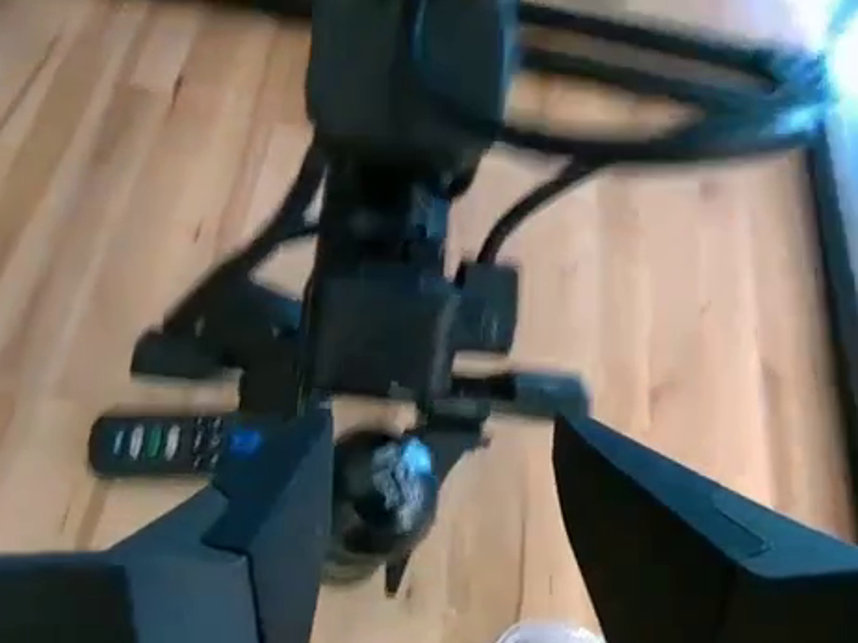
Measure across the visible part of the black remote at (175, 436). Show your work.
Real size: about 3.5 cm
Edge pixels: (175, 415), (175, 474)
Size in the image = 474 - 415 = 59 px
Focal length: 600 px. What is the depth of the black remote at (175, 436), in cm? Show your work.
Depth = focal length * real size / size in the image = 600 * 3.5 / 59 = 35.6 cm
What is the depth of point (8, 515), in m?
0.34
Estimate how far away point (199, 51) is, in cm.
49.1
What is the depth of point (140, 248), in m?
0.42
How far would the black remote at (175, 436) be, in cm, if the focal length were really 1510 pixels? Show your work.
Depth = focal length * real size / size in the image = 1510 * 3.5 / 59 = 89.6 cm
